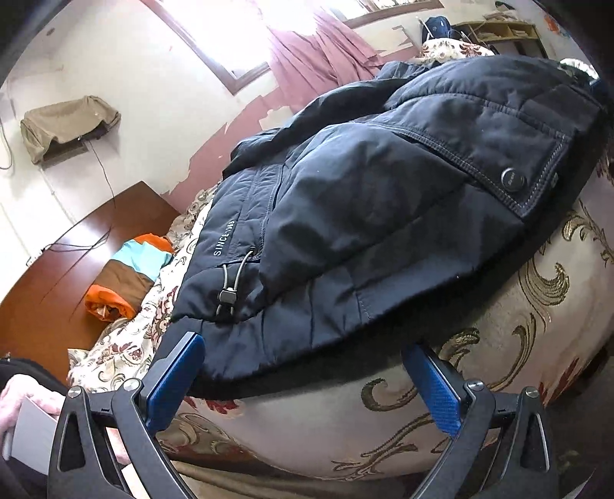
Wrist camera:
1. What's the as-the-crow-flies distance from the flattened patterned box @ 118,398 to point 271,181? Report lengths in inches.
flattened patterned box not found
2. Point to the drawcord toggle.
227,296
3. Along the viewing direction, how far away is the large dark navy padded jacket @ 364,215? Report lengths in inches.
about 4.6 inches
